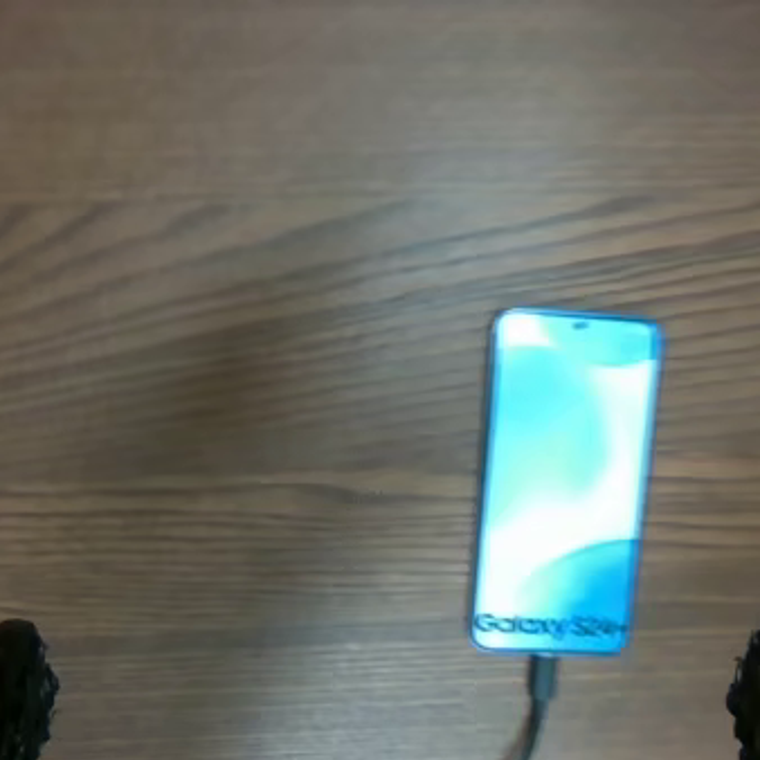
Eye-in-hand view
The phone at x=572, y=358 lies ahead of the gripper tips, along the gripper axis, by 231 millimeters.
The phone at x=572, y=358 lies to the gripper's right.
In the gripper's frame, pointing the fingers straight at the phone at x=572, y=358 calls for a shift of 74 millimeters to the right and 52 millimeters down.
